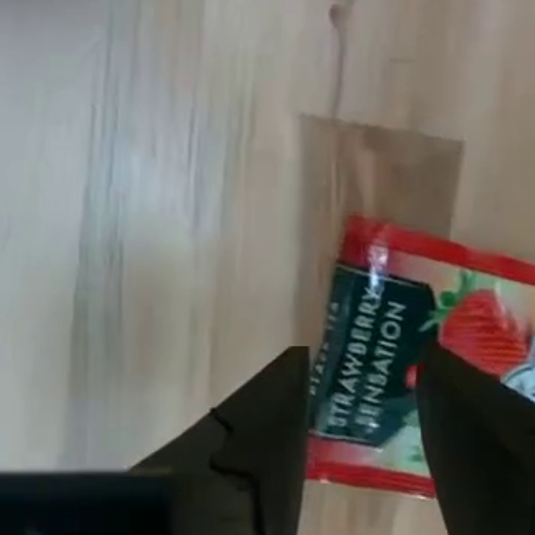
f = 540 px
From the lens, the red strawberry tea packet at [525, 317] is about 0.13 meters away.
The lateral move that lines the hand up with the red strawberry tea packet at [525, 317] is 0.04 meters right.
